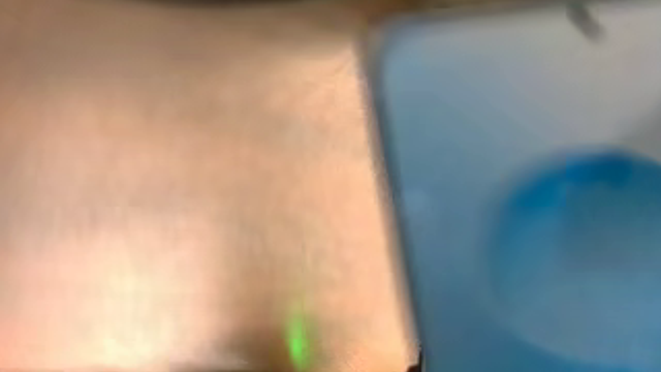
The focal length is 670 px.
Is the spot at pixel column 32, row 277 farther from the camera than the spot at pixel column 484, row 48? Answer yes or no. yes
Tell me which of the spot at pixel column 85, row 139 and the spot at pixel column 73, row 335 is more distant from the lens. spot at pixel column 73, row 335
camera to the spot at pixel column 542, row 32 distance pls
(in centimetres) Leave out the unit. 19.8
Range to the spot at pixel column 639, row 7 in centimetres? Leave out the unit. 19.4
